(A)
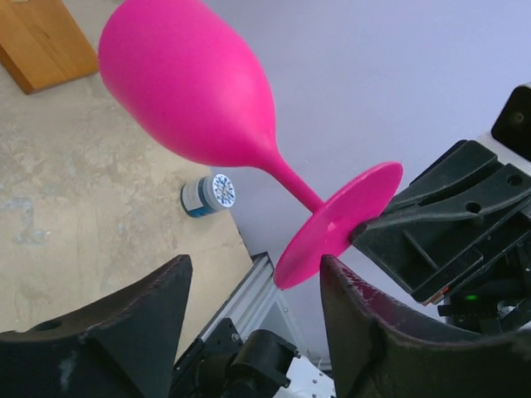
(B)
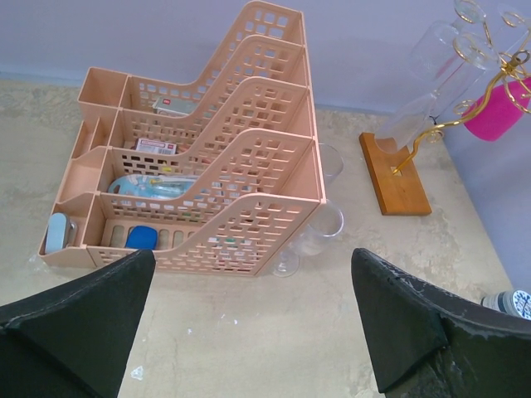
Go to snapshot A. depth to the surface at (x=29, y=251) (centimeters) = 36.3
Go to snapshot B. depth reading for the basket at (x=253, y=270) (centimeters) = 52.2
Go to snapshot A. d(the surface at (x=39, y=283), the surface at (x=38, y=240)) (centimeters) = 4.7
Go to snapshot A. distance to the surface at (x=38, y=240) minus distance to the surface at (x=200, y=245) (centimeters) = -22.1
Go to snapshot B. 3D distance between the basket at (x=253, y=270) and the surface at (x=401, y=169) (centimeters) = 44.7
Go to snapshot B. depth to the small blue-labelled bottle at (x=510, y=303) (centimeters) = 59.8
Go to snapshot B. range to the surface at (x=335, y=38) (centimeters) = 66.7
